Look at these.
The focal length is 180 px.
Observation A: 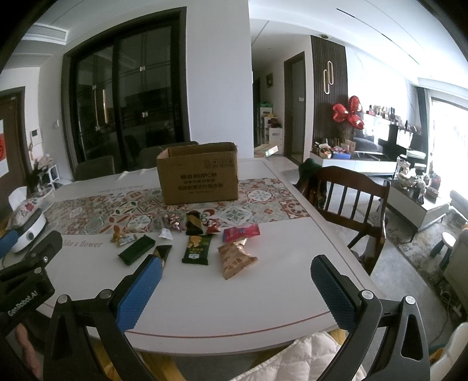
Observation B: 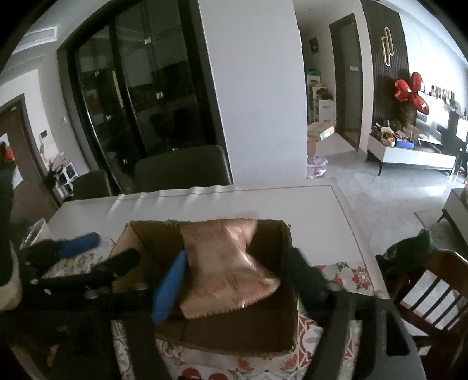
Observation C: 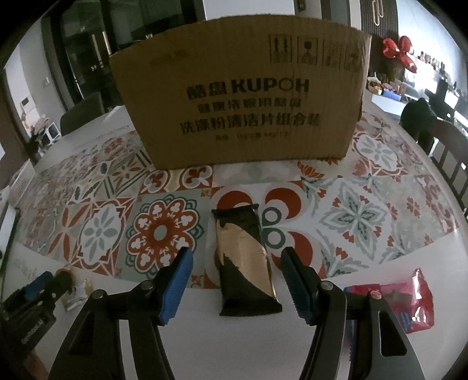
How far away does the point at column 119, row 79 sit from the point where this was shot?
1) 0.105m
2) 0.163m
1)
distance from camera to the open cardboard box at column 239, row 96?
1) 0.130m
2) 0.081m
1)
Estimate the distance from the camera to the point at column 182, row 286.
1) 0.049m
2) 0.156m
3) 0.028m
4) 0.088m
4)
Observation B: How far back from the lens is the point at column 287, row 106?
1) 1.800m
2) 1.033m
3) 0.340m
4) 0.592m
2)
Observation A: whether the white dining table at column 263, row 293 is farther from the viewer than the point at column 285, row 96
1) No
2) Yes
1)
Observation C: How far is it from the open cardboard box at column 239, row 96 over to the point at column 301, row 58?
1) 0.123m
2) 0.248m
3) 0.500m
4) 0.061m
4)
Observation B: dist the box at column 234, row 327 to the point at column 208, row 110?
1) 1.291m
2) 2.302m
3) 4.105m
1)
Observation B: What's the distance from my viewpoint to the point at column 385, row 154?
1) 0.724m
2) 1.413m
2)
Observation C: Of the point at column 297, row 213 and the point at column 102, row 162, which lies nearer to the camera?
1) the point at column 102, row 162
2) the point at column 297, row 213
2)
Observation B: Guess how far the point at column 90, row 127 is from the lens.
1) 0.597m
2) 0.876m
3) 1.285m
3)
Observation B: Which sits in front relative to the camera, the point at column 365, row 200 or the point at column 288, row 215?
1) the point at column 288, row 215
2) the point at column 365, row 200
1)
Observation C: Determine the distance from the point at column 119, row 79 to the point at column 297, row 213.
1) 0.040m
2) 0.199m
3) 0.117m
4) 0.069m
2)
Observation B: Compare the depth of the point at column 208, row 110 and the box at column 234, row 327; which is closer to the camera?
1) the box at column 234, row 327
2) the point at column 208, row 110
1)
